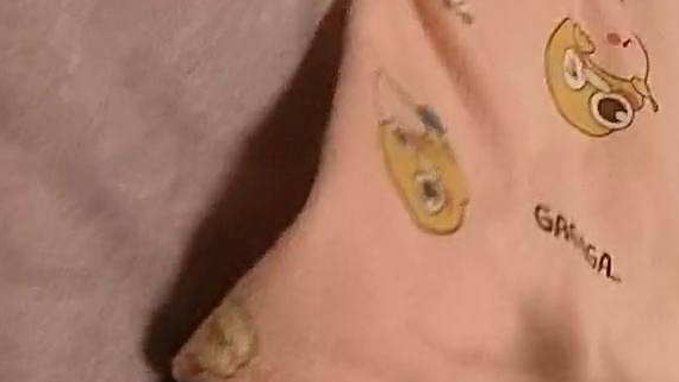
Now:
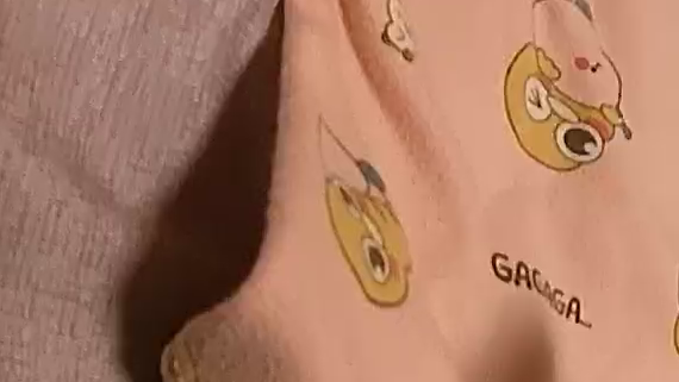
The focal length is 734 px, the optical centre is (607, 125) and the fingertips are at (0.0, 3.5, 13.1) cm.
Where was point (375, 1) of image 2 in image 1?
out of view
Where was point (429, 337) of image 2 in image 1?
[479, 268]
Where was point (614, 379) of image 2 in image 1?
[641, 328]
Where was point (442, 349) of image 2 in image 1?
[490, 281]
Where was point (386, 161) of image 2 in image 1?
[445, 108]
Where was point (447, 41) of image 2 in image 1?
[496, 10]
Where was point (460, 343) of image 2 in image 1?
[505, 278]
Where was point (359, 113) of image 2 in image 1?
[420, 66]
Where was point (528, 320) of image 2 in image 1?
[565, 267]
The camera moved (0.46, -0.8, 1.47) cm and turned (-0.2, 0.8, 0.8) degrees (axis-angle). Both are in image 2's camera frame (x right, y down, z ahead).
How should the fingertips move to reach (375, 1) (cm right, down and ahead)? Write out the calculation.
In image 1: out of view, so can't triangulate
Depth by eye ≈ 12.0 cm
Right of the camera ≈ -4.0 cm
Down from the camera ≈ -2.1 cm
From the fingertips = (right, down, depth) - fingertips = (-4.0, -2.1, 12.0) - (0.0, 3.5, 13.1) = (-4.0, -5.6, -1.1) cm
Is that point where the fingertips would close? no
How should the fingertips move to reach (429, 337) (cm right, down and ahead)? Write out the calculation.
In image 1: (479, 268)
Lens distortion: too large to triangulate
Depth by eye ≈ 11.3 cm
Right of the camera ≈ -2.9 cm
Down from the camera ≈ 3.4 cm
From the fingertips = (right, down, depth) - fingertips = (-2.9, 3.4, 11.3) - (0.0, 3.5, 13.1) = (-2.9, -0.1, -1.8) cm
Is that point where the fingertips would close? maybe
